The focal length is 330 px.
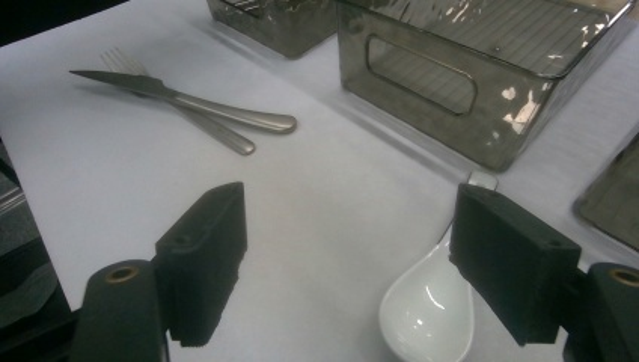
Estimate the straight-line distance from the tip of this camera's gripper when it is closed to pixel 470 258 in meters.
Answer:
0.043

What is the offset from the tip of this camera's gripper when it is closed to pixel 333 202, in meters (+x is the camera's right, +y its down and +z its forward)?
(0.001, 0.008, 0.103)

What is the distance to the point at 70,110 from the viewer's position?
299 millimetres

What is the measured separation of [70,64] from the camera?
0.348 m

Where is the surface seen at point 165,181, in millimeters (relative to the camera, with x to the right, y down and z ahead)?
(-113, 0, 239)

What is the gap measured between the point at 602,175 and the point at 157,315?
0.716ft

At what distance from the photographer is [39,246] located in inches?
13.97

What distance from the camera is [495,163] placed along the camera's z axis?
0.694ft

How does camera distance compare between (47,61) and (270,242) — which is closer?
(270,242)

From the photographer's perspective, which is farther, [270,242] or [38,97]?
[38,97]

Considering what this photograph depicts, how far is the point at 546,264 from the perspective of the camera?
66 mm

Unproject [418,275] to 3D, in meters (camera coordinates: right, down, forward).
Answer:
(0.053, 0.051, 0.176)

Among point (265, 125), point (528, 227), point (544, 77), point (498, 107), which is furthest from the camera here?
point (265, 125)

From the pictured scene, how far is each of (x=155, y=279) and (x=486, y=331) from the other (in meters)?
0.161

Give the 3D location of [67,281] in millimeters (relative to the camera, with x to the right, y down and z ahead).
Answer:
(-153, 61, 197)

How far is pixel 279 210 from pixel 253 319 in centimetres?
6.8

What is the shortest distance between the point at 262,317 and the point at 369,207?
3.60 inches

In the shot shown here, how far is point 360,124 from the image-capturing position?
10.12 inches

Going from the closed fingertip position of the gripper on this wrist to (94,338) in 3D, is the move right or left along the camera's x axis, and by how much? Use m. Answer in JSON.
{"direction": "left", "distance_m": 0.042}

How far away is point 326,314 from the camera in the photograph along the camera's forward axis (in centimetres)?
17.3

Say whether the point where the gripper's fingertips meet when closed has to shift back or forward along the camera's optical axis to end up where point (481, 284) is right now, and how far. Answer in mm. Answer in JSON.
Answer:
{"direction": "back", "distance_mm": 27}

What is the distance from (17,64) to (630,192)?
1.763ft

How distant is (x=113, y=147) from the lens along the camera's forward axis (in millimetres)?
265

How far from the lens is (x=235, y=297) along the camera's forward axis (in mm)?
183

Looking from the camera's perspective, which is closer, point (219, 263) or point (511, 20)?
point (219, 263)

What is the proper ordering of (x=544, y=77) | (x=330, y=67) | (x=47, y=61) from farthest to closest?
(x=47, y=61) > (x=330, y=67) > (x=544, y=77)

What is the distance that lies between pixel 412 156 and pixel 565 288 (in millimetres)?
172
